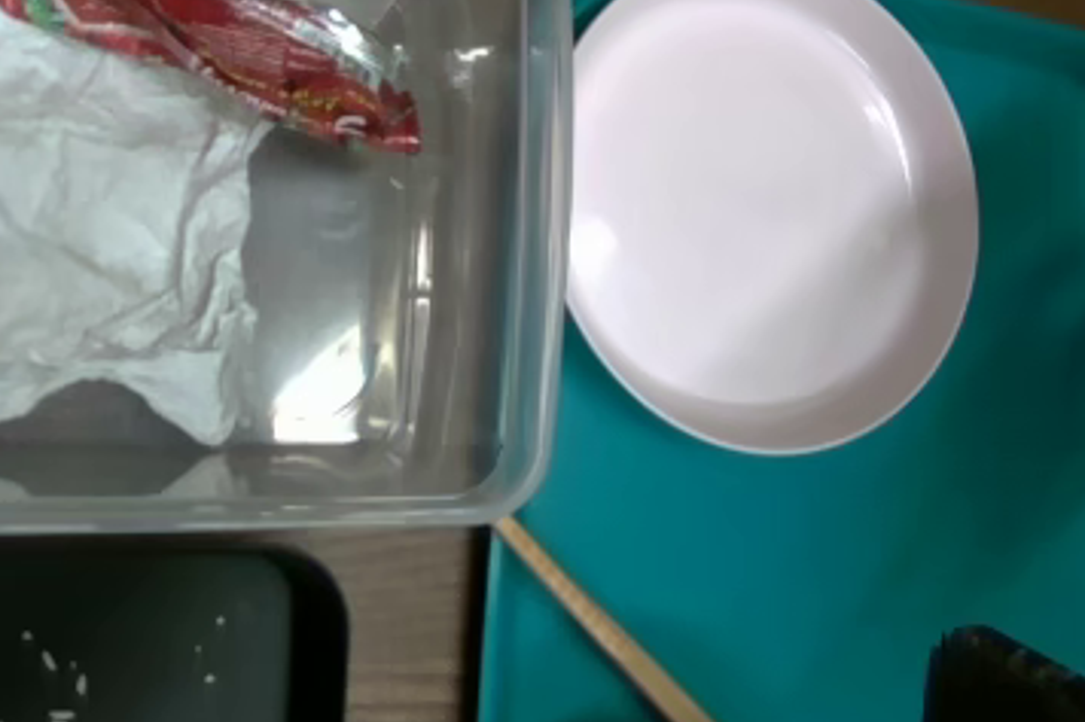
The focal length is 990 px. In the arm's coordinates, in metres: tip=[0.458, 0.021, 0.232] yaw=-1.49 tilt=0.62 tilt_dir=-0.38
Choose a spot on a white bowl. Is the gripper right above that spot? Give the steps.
White bowl: pixel (775, 175)
Where the gripper would land: (243, 496)
Gap right in the image ≈ 0.205 m
Gap up in the image ≈ 0.117 m
Image right, in the arm's axes = (cos(yaw), sin(yaw)) = (cos(-1.49), sin(-1.49)) = (0.081, -0.997)
Image up, in the arm's axes = (-sin(yaw), cos(yaw)) = (0.997, 0.081)
Move = gap right · image right + gap up · image up = 0.205 · (0.081, -0.997) + 0.117 · (0.997, 0.081) = (0.133, -0.195) m
Goal = tip + move = (0.458, 0.021) + (0.133, -0.195) = (0.591, -0.174) m
Length of the move = √(0.133² + (-0.195)²) = 0.236 m
Lined up (within 0.02 m)? 0.236 ≥ 0.02, so no
